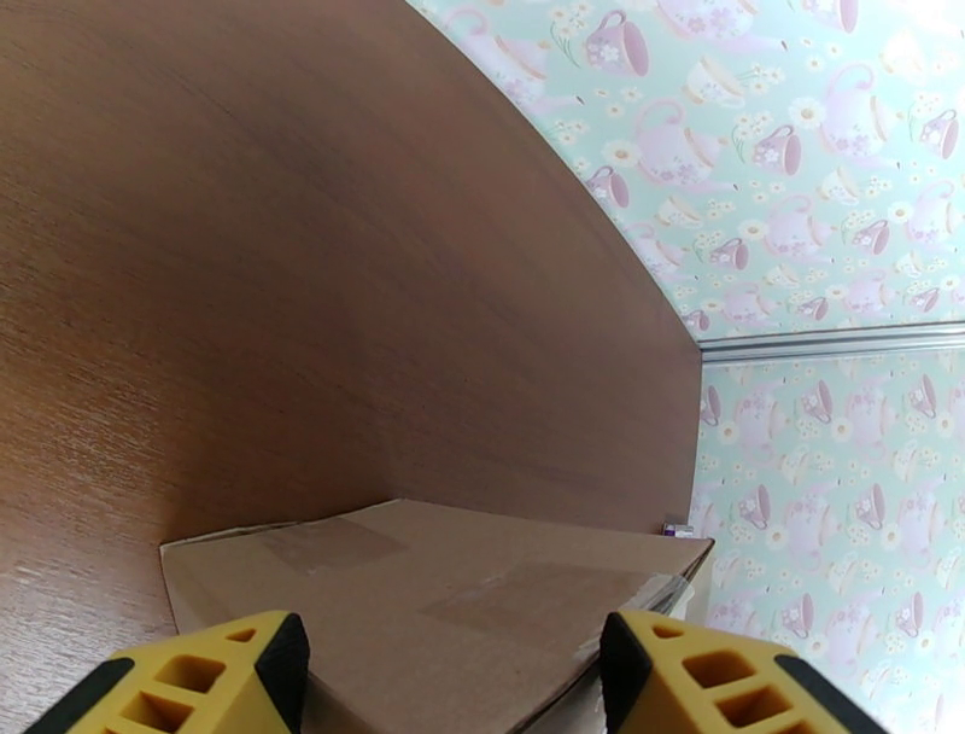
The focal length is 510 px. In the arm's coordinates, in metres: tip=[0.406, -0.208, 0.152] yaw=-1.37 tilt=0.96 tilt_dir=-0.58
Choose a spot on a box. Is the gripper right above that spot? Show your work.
Box: at (454, 621)
Spot straight below the gripper: (215, 528)
Offset right in the picture ≈ 0.017 m
Offset up in the picture ≈ -0.008 m
Picture right, in the arm's axes = (cos(yaw), sin(yaw)) = (cos(-1.37), sin(-1.37)) = (0.199, -0.980)
Picture up, in the arm's axes = (-sin(yaw), cos(yaw)) = (0.980, 0.199)
Move = offset right · picture right + offset up · picture up = 0.017 · (0.199, -0.980) + (-0.008) · (0.980, 0.199) = (-0.004, -0.018) m
Goal = tip + move = (0.406, -0.208) + (-0.004, -0.018) = (0.402, -0.226) m
Length of the move = √((-0.004)² + (-0.018)²) = 0.018 m
Lined up (within 0.02 m)? 0.018 < 0.02, so yes
